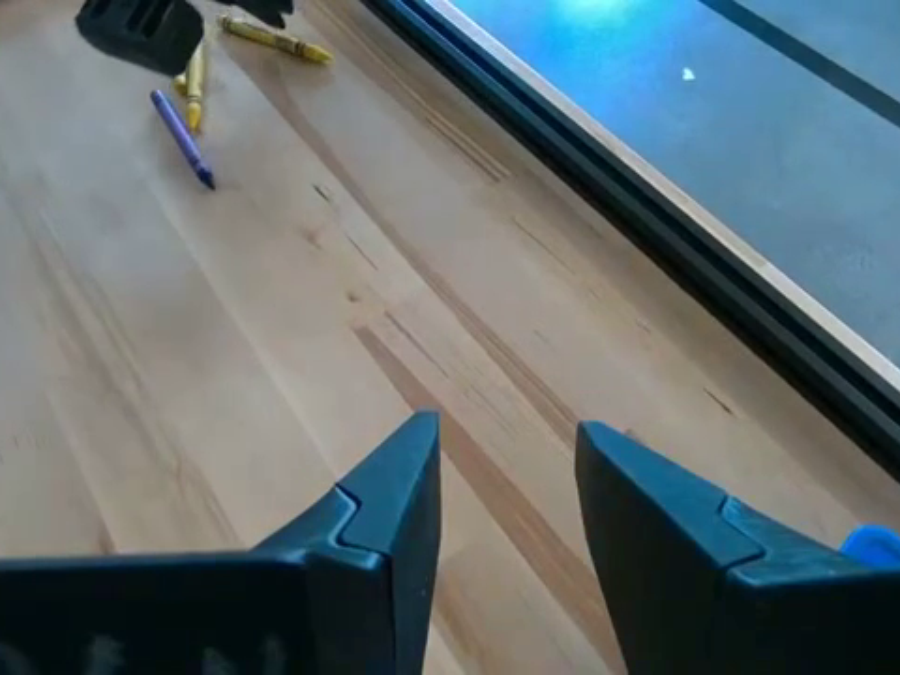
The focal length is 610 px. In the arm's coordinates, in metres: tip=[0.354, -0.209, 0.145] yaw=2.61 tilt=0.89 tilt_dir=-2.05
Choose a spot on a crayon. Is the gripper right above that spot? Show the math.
Crayon: at (308, 55)
Going straight down, the gripper lands at: (521, 576)
Error right in the picture ≈ -0.122 m
Error up in the picture ≈ 0.311 m
Picture right, in the arm's axes = (cos(yaw), sin(yaw)) = (cos(2.61), sin(2.61)) = (-0.862, 0.507)
Picture up, in the arm's axes = (-sin(yaw), cos(yaw)) = (-0.507, -0.862)
Move = error right · picture right + error up · picture up = -0.122 · (-0.862, 0.507) + 0.311 · (-0.507, -0.862) = (-0.053, -0.330) m
New position = tip + move = (0.354, -0.209) + (-0.053, -0.330) = (0.301, -0.539) m
Distance to move = √((-0.053)² + (-0.330)²) = 0.334 m
Lined up (within 0.02 m)? 0.334 ≥ 0.02, so no
